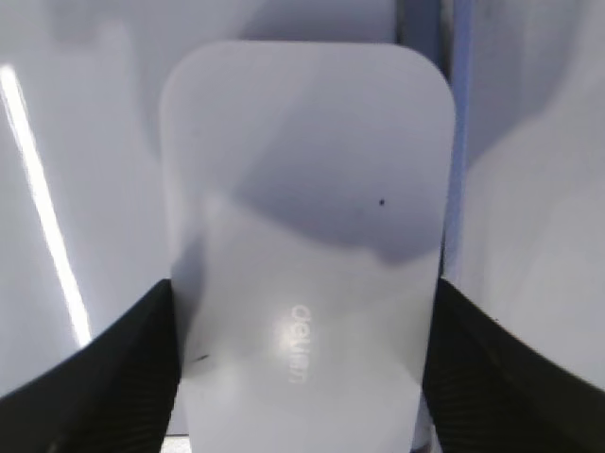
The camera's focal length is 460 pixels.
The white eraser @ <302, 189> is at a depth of 99 millimetres.
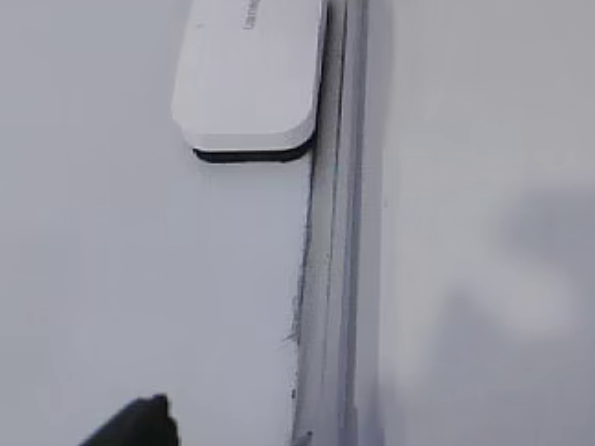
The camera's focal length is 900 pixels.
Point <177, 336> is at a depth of 360 millimetres.
